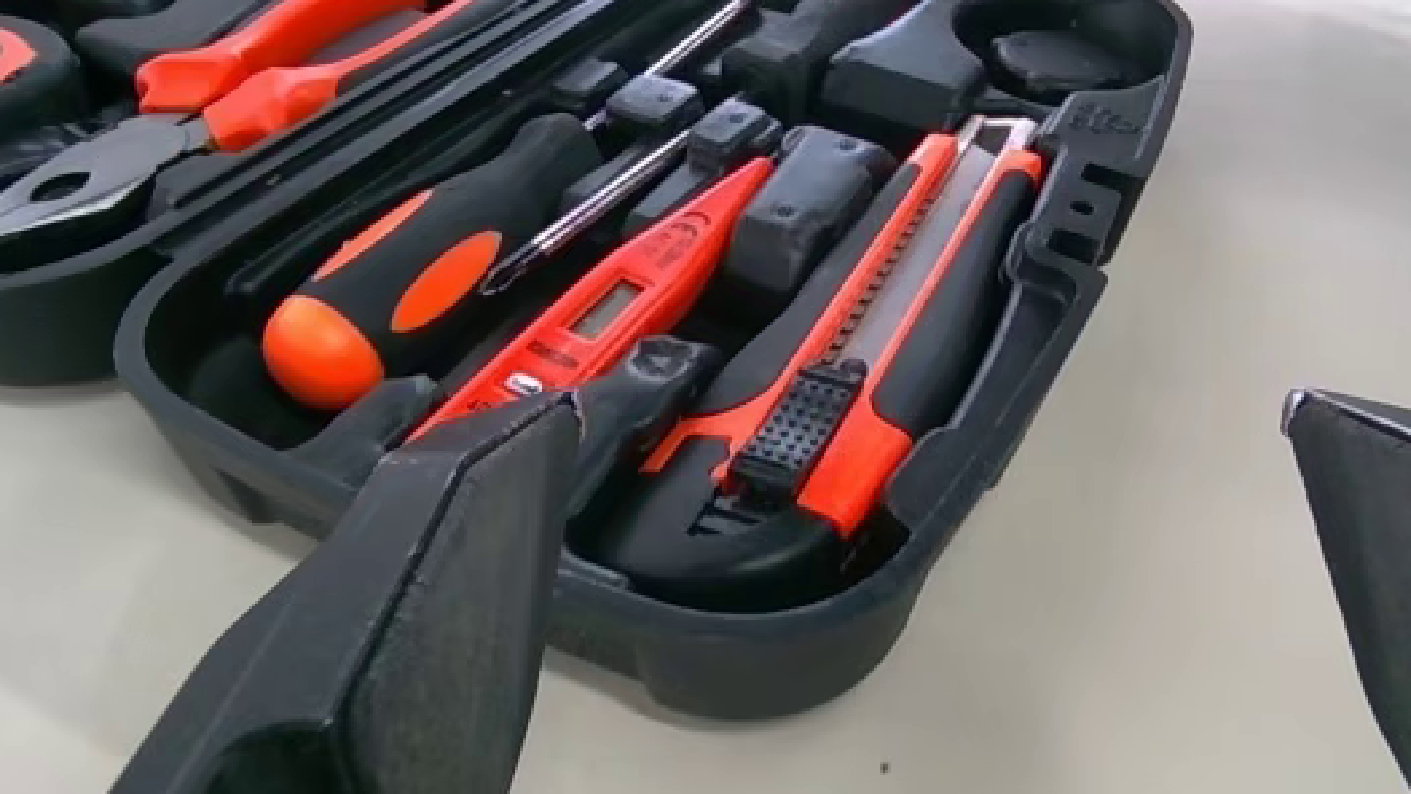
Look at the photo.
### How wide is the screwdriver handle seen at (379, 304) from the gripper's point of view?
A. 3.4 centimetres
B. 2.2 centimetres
B

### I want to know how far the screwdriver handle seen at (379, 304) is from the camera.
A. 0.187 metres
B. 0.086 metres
A

